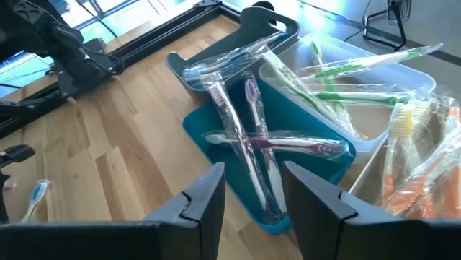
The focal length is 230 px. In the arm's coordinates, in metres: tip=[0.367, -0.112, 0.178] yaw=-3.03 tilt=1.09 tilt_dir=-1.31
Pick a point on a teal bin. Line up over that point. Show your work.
Teal bin: at (287, 118)
Where the gripper would land: (292, 258)
Gap right in the image ≈ 0.022 m (measured parallel to the ground, though from here the point appears left of the landing spot)
Gap up in the image ≈ 0.148 m
Image right, in the arm's axes = (cos(yaw), sin(yaw)) = (cos(-3.03), sin(-3.03)) = (-0.994, -0.111)
Image up, in the arm's axes = (-sin(yaw), cos(yaw)) = (0.111, -0.994)
Move = gap right × image right + gap up × image up = 0.022 × (-0.994, -0.111) + 0.148 × (0.111, -0.994) = (-0.005, -0.150) m
New position = tip + move = (0.367, -0.112) + (-0.005, -0.150) = (0.362, -0.262) m
Distance to move = √((-0.005)² + (-0.150)²) = 0.150 m
Already lined up (within 0.02 m)? 0.150 ≥ 0.02, so no
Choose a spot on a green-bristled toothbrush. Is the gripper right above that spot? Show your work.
Green-bristled toothbrush: at (386, 98)
Where the gripper would land: (292, 258)
Gap right in the image ≈ 0.135 m
Gap up in the image ≈ 0.142 m
Image right, in the arm's axes = (cos(yaw), sin(yaw)) = (cos(-3.03), sin(-3.03)) = (-0.994, -0.111)
Image up, in the arm's axes = (-sin(yaw), cos(yaw)) = (0.111, -0.994)
Move = gap right × image right + gap up × image up = 0.135 × (-0.994, -0.111) + 0.142 × (0.111, -0.994) = (-0.118, -0.156) m
New position = tip + move = (0.367, -0.112) + (-0.118, -0.156) = (0.249, -0.268) m
Distance to move = √((-0.118)² + (-0.156)²) = 0.196 m
Lined up (within 0.02 m)? 0.196 ≥ 0.02, so no
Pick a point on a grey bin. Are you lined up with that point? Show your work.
Grey bin: at (255, 29)
Where the gripper would land: (292, 258)
Gap right in the image ≈ -0.005 m
Gap up in the image ≈ 0.378 m
Image right, in the arm's axes = (cos(yaw), sin(yaw)) = (cos(-3.03), sin(-3.03)) = (-0.994, -0.111)
Image up, in the arm's axes = (-sin(yaw), cos(yaw)) = (0.111, -0.994)
Move = gap right × image right + gap up × image up = -0.005 × (-0.994, -0.111) + 0.378 × (0.111, -0.994) = (0.047, -0.375) m
New position = tip + move = (0.367, -0.112) + (0.047, -0.375) = (0.414, -0.487) m
Distance to move = √(0.047² + (-0.375)²) = 0.378 m
Lined up (within 0.02 m)? 0.378 ≥ 0.02, so no
